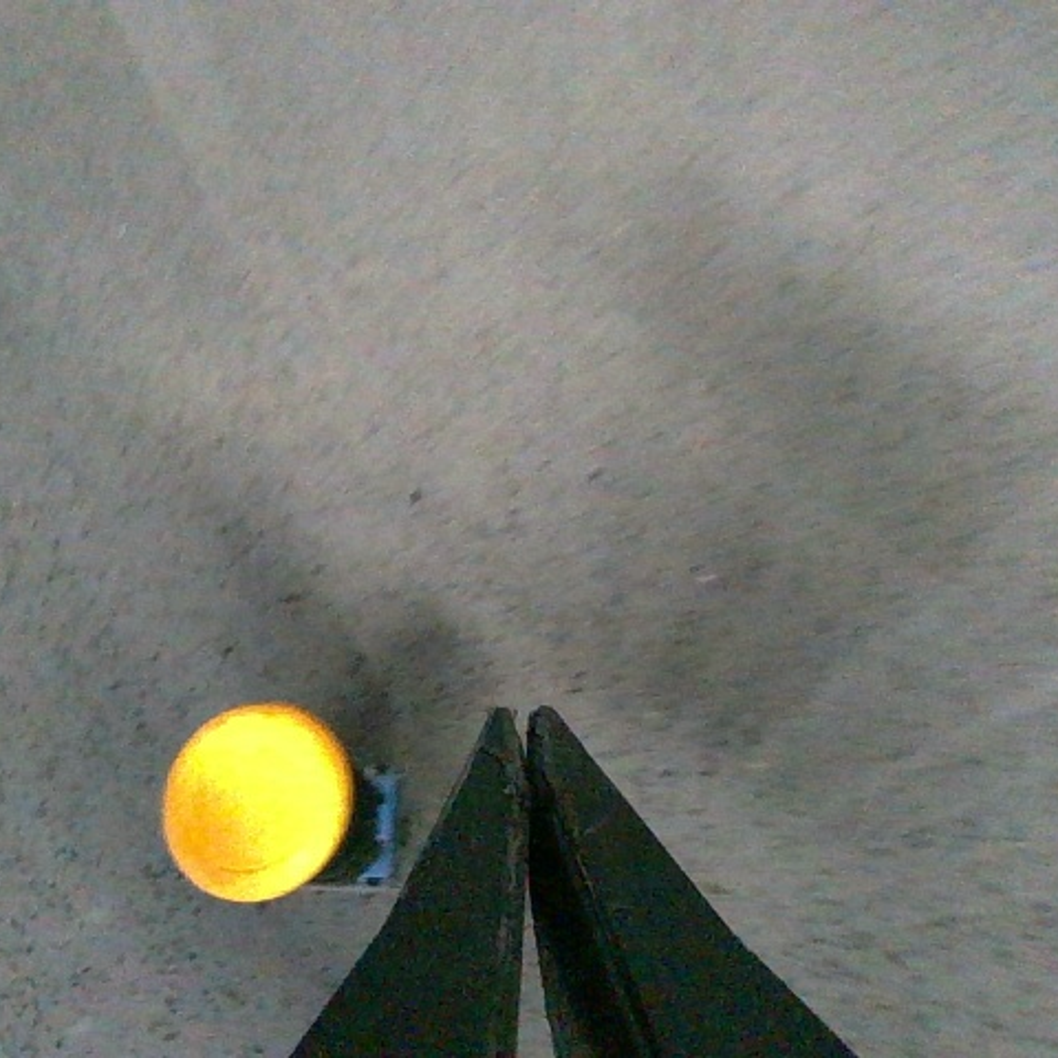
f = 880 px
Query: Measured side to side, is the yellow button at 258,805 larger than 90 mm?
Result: no
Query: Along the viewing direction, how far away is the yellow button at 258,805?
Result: 16.7 cm
